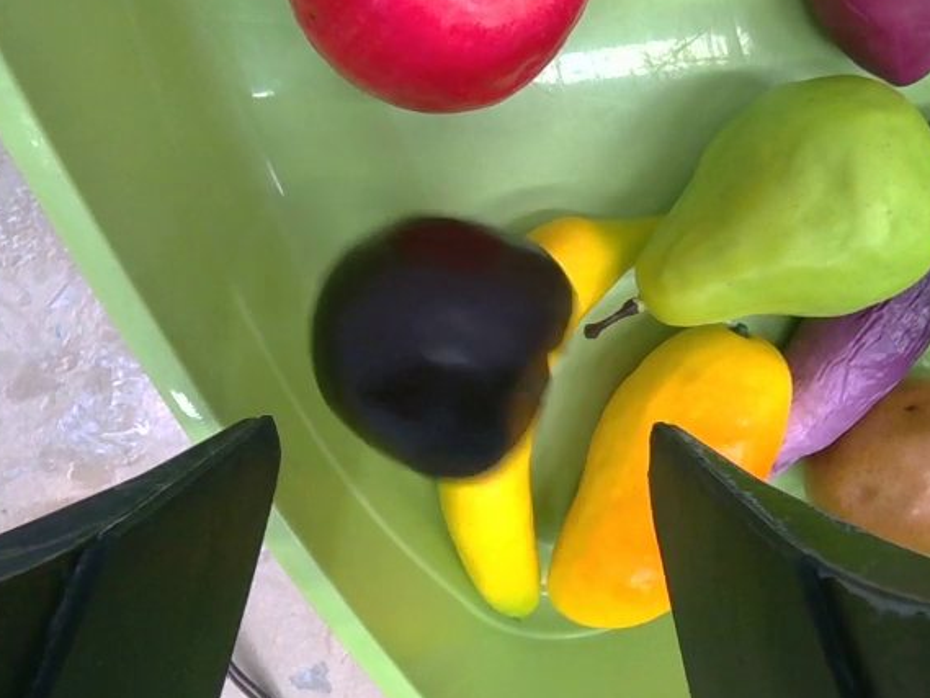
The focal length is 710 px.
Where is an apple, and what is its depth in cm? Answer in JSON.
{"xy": [437, 4], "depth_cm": 13.9}
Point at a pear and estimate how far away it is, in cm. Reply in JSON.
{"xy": [801, 231], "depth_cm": 18.5}
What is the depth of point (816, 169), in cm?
18.2
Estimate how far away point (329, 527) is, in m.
0.19
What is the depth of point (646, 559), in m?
0.24
